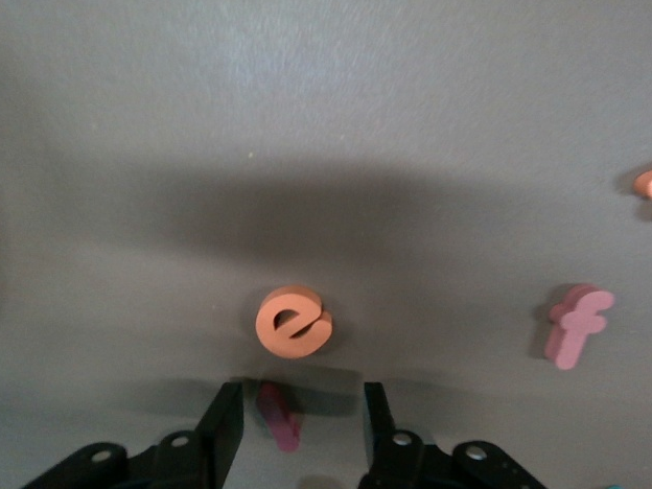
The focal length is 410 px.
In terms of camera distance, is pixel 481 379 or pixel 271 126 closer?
pixel 271 126

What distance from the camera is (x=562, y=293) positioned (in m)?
0.150

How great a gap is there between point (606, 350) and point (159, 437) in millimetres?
182

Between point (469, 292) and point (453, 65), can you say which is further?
point (469, 292)

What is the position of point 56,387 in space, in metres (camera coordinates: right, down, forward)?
(-0.104, 0.055, 0.154)

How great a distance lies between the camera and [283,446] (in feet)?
0.514

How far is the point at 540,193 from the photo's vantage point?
140 mm

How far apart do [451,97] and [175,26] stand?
88 mm

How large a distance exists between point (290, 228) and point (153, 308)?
5.9 centimetres

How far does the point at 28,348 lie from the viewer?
0.489 ft

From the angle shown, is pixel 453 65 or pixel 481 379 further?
pixel 481 379

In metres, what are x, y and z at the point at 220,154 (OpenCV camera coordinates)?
(-0.034, -0.029, 0.132)

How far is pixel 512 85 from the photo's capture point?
130 millimetres

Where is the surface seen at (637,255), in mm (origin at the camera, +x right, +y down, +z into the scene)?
(115, 4, 147)

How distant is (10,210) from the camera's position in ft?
0.443

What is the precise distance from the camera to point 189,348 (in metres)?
0.151

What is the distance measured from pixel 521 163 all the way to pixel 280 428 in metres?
0.131

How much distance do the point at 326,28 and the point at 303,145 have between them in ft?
0.116

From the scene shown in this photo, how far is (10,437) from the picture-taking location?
0.159 m

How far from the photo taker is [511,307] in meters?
0.151

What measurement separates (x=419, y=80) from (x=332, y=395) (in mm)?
119
